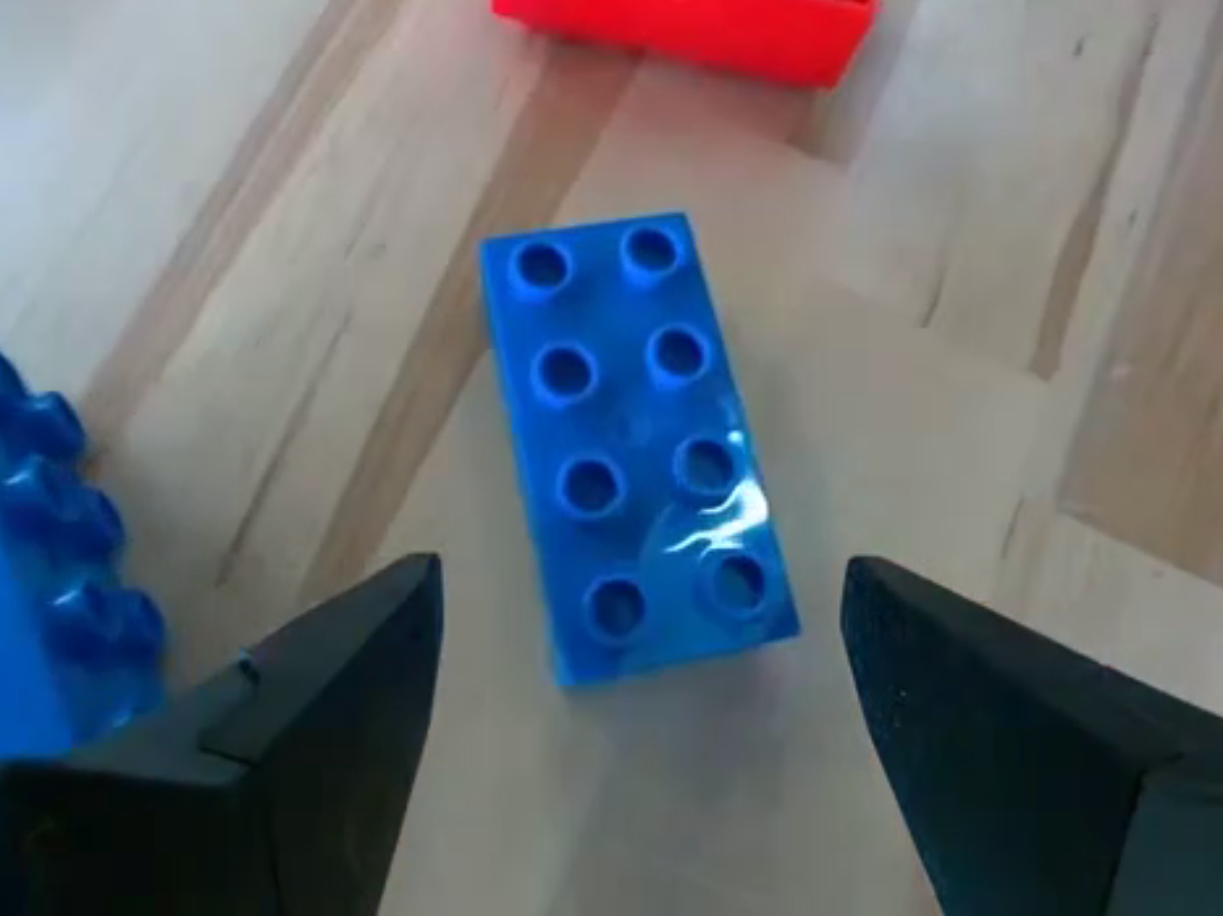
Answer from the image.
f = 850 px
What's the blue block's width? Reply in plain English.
A gripper closing on the blue block needs an opening of about 0.031 m.
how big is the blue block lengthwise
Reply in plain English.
Based on the photo, the length of the blue block is estimated at 0.062 m.
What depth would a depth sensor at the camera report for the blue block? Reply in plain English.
From the viewpoint of this photo, the blue block is 0.114 m away.
